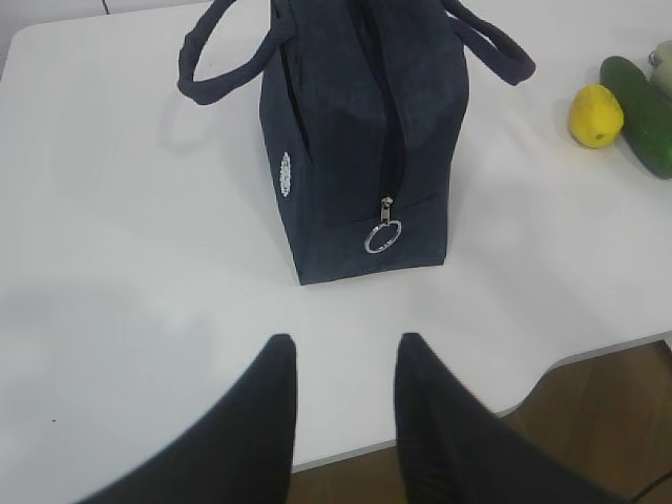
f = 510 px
Laterally, the lunch bag seen at x=357, y=127 lies away from the gripper tips by 0.8 cm to the right.
Counting only the direction the gripper points, the lunch bag seen at x=357, y=127 is ahead of the jaw tips by 20.2 cm.
The gripper, to aim squarely at the lunch bag seen at x=357, y=127, must move in the image up.
